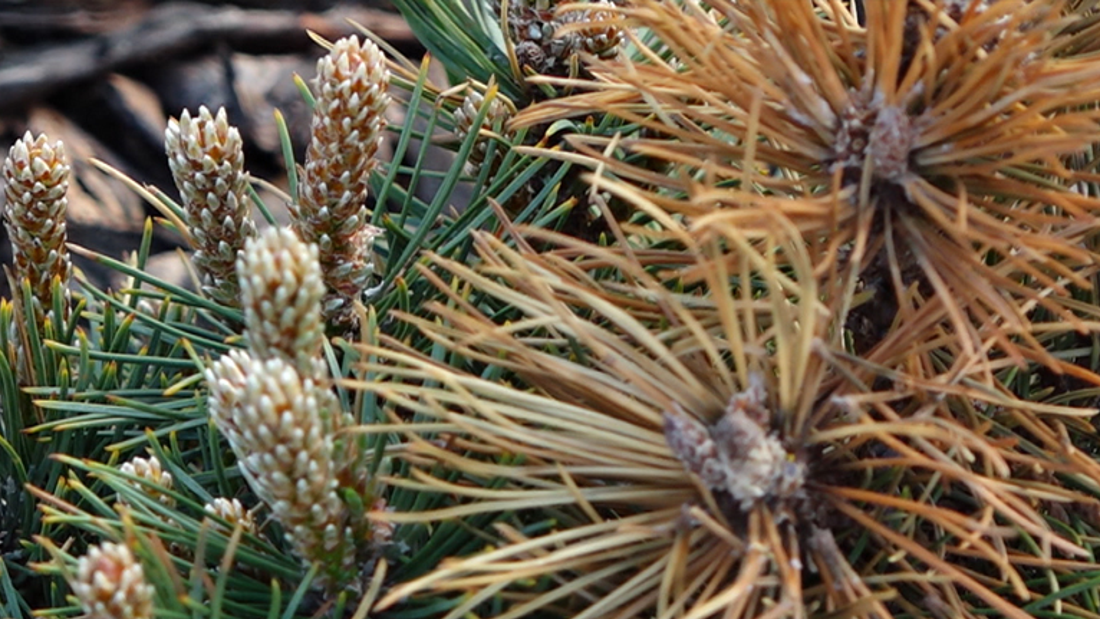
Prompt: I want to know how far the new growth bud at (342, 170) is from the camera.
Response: 27.3 centimetres

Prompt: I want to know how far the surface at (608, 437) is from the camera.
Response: 24.6 centimetres

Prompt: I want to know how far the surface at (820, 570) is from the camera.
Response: 24.7 centimetres

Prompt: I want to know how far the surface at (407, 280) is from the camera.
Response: 28.4 centimetres

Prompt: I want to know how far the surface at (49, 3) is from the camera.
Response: 58.1 centimetres

